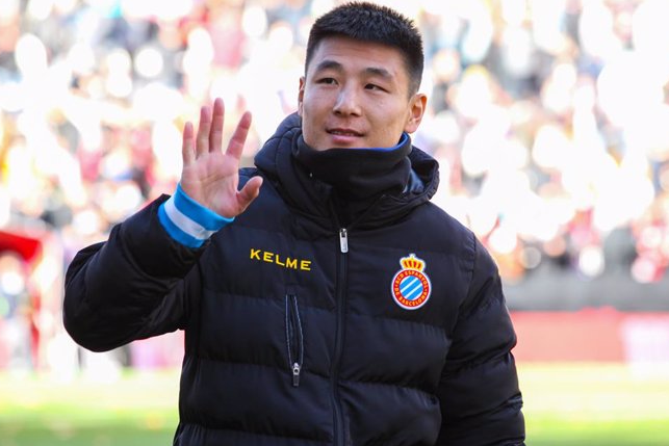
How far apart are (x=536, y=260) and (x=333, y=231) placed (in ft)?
111

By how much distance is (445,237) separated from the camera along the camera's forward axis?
699cm

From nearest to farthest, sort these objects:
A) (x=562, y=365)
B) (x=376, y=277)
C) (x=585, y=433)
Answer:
(x=376, y=277) < (x=585, y=433) < (x=562, y=365)

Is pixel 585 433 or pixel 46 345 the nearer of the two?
pixel 585 433

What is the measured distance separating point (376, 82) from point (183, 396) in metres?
0.88

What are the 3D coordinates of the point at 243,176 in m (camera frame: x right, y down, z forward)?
(-0.21, -0.11, 6.90)

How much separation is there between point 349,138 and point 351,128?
0.02 m

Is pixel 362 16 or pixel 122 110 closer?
pixel 362 16

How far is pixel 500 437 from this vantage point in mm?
7127

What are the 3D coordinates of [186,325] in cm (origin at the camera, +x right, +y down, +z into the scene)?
(-33, 23, 662)

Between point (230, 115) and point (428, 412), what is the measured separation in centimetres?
3592

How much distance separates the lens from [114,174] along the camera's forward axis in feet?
135

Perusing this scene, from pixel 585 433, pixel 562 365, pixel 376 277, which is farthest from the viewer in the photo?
pixel 562 365

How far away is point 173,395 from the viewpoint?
1240 inches

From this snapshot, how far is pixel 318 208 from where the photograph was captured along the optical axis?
22.0 ft

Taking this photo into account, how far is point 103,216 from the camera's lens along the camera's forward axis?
1556 inches

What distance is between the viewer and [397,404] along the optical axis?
6571mm

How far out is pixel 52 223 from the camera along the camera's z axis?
131 ft

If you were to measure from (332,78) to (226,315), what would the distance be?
69 centimetres

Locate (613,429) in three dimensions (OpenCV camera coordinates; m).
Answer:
(2.45, 1.82, 26.43)

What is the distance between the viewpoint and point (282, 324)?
648 cm

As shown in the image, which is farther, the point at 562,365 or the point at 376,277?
the point at 562,365

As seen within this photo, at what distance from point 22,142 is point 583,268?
7.91 metres
